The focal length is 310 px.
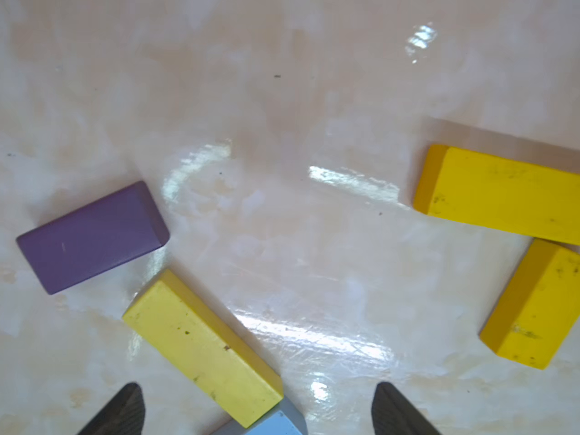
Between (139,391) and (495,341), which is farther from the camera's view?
(495,341)

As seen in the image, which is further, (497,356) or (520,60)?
(497,356)

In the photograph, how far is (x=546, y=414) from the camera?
20.0 centimetres

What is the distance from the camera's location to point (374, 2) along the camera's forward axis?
5.33 inches

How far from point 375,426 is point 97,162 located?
0.149 m

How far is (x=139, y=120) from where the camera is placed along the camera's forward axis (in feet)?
0.439

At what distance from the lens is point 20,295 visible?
146 millimetres

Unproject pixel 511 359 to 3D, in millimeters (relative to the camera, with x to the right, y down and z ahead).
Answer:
(114, 69, 169)

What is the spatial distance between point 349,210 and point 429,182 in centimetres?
3.7

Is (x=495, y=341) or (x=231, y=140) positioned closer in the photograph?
(x=231, y=140)

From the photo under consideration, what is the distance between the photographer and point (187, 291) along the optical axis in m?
0.150

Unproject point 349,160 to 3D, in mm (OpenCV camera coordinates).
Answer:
(27, -25, 149)

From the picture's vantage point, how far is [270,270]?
158mm

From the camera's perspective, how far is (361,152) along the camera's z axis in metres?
0.149

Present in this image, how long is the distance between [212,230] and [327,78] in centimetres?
8.5

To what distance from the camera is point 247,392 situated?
0.516 ft

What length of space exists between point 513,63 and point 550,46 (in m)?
0.017

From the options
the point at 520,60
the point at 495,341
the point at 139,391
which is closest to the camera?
the point at 139,391

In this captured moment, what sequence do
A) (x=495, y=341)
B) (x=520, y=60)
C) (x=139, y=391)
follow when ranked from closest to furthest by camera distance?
(x=139, y=391)
(x=520, y=60)
(x=495, y=341)

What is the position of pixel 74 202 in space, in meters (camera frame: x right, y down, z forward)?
(-0.105, -0.007, 0.139)

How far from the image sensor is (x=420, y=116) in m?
0.149

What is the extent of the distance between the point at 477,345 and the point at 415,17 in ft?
0.535
